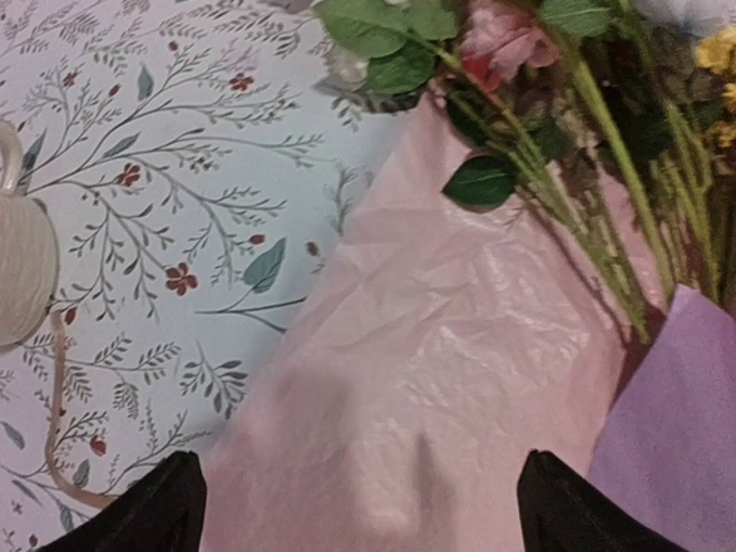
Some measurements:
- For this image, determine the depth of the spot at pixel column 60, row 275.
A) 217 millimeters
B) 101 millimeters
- A
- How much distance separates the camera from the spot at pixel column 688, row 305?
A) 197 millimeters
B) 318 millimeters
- A
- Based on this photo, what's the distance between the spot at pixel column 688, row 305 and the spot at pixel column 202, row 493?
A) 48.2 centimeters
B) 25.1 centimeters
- B
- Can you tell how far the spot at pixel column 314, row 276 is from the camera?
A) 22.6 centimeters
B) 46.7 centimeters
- A
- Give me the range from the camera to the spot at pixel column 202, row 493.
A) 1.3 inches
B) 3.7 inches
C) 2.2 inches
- B
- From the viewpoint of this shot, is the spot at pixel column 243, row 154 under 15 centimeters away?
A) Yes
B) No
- B
